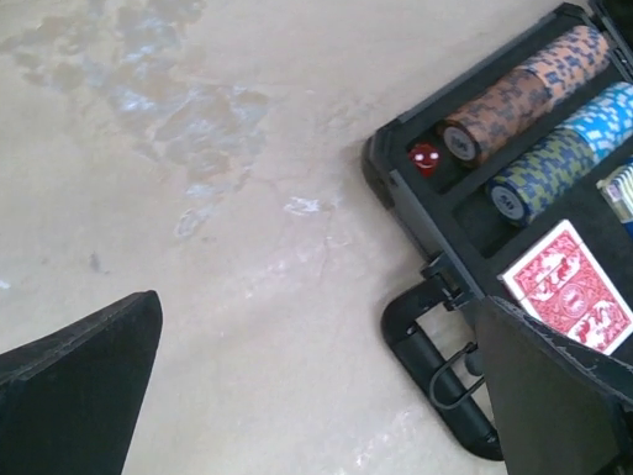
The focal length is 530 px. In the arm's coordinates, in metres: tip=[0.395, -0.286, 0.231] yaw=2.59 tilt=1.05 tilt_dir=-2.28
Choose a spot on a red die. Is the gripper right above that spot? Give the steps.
Red die: at (426, 153)
Going straight down, the gripper lands at: (244, 315)
Error right in the image ≈ 0.110 m
Error up in the image ≈ 0.107 m
Image right, in the arm's axes = (cos(yaw), sin(yaw)) = (cos(2.59), sin(2.59)) = (-0.852, 0.524)
Image up, in the arm's axes = (-sin(yaw), cos(yaw)) = (-0.524, -0.852)
Move = error right × image right + error up × image up = 0.110 × (-0.852, 0.524) + 0.107 × (-0.524, -0.852) = (-0.150, -0.034) m
New position = tip + move = (0.395, -0.286) + (-0.150, -0.034) = (0.245, -0.320) m
Length of the move = √((-0.150)² + (-0.034)²) = 0.154 m
Lined up (within 0.02 m)? 0.154 ≥ 0.02, so no
